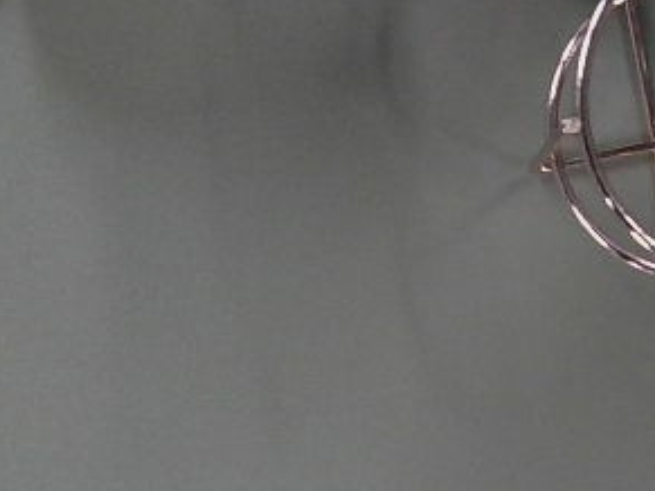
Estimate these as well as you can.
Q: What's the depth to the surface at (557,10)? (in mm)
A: 347 mm, roughly.
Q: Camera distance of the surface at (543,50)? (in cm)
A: Depth: 34.7 cm.
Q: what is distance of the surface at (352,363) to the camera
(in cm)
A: I'd estimate 35.3 cm.
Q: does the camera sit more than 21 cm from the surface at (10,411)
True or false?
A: true
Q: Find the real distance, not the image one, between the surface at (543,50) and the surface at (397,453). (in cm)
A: Just about 14.4 cm.
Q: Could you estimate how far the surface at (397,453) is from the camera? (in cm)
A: Maybe 35.1 cm.
